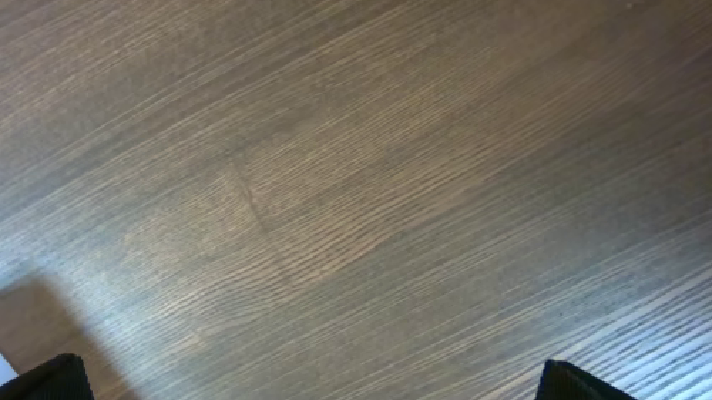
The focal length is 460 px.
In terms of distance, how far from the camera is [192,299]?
31.0 centimetres

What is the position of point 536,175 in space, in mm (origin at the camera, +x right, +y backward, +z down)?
(121, -325, -16)

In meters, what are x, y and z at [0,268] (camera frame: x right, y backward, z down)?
(-0.256, -0.306, 0.049)

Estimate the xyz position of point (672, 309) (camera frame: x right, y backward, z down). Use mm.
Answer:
(207, -321, 73)

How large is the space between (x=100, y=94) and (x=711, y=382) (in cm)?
45.8

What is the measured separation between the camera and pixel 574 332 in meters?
0.32

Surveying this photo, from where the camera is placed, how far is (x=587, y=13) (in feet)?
1.10

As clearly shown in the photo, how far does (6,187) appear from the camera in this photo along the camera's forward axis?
1.021 feet

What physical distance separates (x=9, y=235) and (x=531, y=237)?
36.7 centimetres

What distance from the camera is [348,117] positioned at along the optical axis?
0.32 metres

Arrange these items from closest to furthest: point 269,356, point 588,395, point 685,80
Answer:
point 588,395
point 269,356
point 685,80

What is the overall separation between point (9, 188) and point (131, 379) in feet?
0.54

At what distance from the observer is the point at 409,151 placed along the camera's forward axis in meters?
0.32

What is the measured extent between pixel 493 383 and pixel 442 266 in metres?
0.08

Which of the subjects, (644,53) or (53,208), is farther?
(644,53)

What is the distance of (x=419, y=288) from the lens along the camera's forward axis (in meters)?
0.32

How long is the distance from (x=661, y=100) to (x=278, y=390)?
0.33m

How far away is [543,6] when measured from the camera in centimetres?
33.5

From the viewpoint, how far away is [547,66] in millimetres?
331

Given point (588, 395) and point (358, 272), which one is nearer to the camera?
point (588, 395)

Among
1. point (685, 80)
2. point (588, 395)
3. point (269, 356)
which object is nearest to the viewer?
point (588, 395)

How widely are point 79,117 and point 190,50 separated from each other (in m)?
0.09
